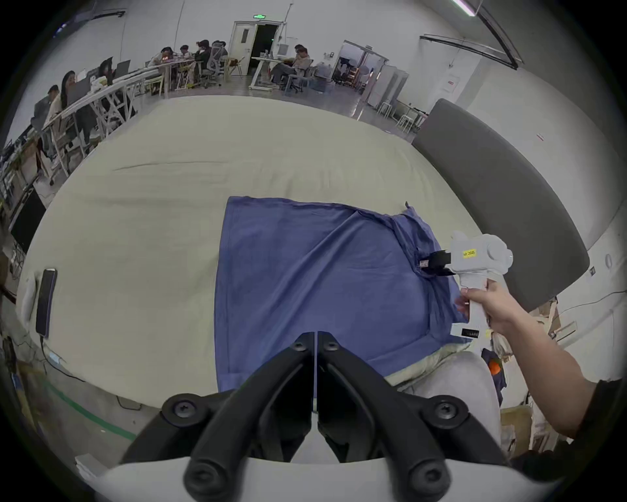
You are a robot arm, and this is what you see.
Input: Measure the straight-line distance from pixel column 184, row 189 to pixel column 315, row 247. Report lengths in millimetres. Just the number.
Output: 333
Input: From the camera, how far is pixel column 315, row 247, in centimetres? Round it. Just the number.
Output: 36
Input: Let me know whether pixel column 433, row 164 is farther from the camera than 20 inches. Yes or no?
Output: yes
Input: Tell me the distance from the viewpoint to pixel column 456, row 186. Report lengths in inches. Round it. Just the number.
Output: 36
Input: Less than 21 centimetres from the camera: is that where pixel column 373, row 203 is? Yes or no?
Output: no
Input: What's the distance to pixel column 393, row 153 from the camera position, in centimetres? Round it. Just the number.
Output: 87
